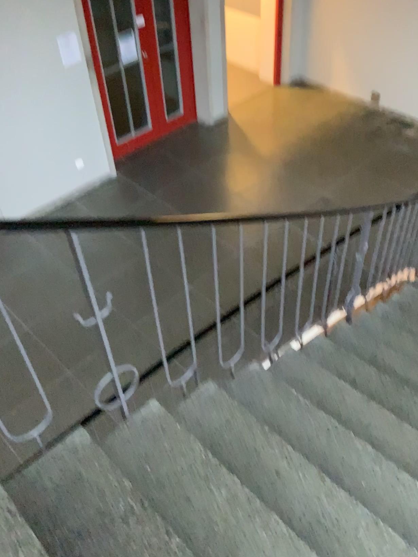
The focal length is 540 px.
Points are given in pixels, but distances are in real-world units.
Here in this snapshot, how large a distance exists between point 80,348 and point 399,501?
3179mm

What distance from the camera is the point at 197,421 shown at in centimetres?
219

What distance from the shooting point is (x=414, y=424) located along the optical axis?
260 centimetres

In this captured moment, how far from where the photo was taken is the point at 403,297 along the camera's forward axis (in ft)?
13.9

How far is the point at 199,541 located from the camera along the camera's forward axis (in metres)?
1.69

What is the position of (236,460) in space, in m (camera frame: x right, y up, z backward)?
(0.10, -0.68, -2.04)

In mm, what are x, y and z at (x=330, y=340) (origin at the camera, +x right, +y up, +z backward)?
(708, -363, -3160)

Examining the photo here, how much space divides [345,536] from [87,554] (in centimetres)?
87

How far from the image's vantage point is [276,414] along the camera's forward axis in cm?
238

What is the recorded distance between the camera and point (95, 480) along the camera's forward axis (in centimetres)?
169

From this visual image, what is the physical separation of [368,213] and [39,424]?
2.86m

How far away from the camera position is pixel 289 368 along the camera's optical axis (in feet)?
9.16

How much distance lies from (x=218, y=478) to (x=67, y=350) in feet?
9.89

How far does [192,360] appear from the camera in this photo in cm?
227

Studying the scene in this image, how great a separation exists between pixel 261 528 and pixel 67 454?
26.1 inches

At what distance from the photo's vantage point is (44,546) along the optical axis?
160 centimetres

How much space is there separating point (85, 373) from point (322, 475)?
280 centimetres

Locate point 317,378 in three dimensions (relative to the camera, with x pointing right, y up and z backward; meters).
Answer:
(0.55, -0.51, -2.74)
